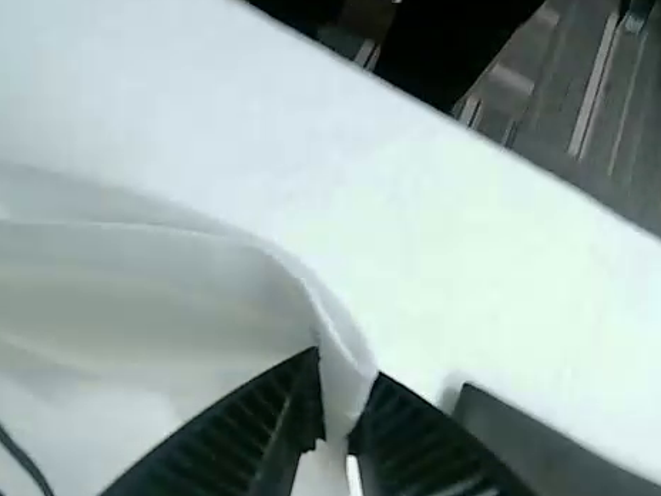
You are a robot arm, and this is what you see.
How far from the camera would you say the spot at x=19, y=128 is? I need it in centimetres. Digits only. 28.7
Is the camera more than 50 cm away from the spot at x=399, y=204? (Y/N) N
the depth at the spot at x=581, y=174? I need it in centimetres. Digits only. 140.7
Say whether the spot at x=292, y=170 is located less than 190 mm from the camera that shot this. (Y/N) N
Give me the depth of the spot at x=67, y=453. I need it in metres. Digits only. 0.239
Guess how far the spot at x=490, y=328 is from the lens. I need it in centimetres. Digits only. 30.6
